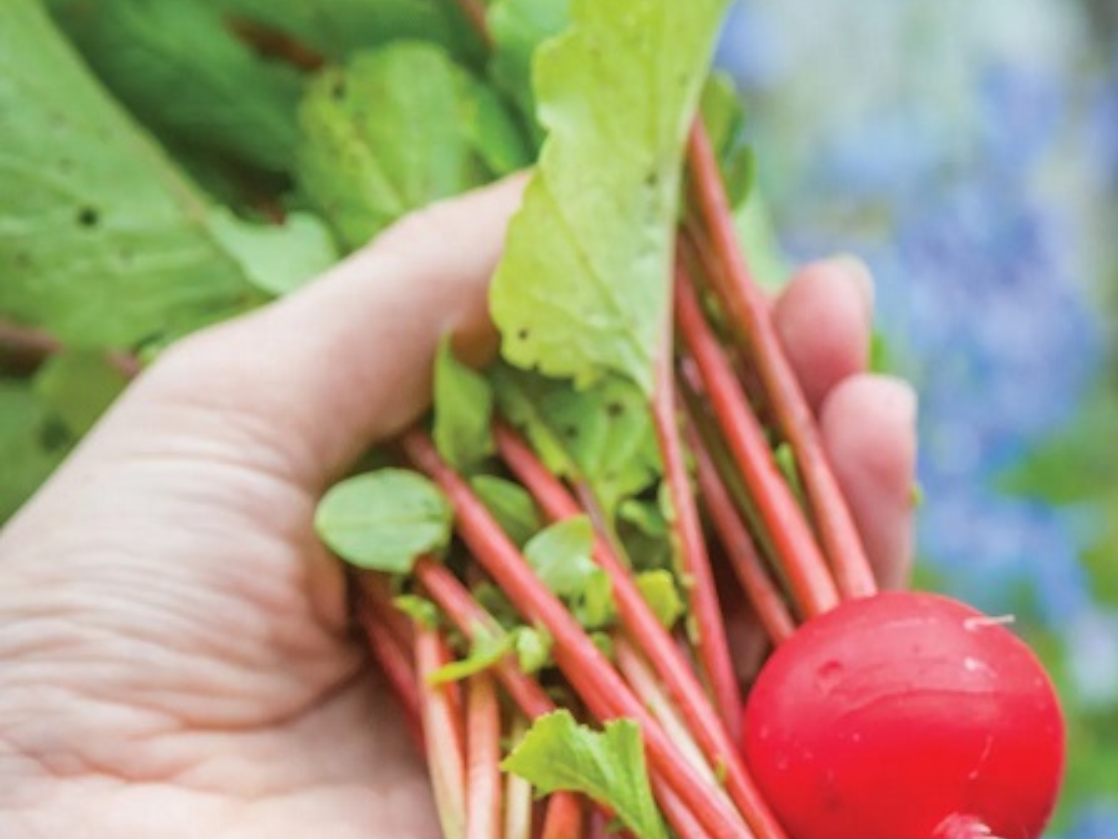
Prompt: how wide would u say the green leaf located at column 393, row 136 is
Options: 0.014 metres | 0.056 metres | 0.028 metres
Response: 0.028 metres

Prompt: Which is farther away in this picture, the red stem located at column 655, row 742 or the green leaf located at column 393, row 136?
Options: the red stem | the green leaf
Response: the green leaf

